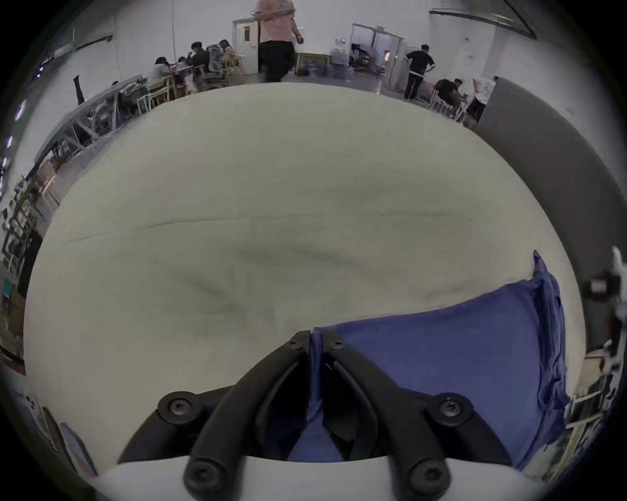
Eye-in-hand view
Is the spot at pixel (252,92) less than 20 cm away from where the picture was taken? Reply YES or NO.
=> NO
